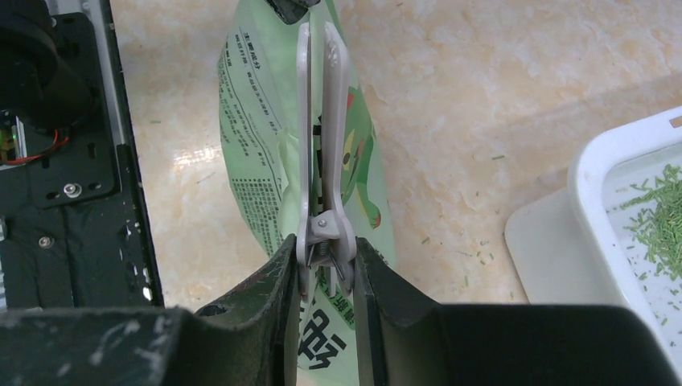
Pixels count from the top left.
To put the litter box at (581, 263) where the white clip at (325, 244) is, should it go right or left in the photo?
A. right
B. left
B
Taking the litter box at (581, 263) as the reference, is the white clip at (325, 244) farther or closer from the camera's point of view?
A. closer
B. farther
A
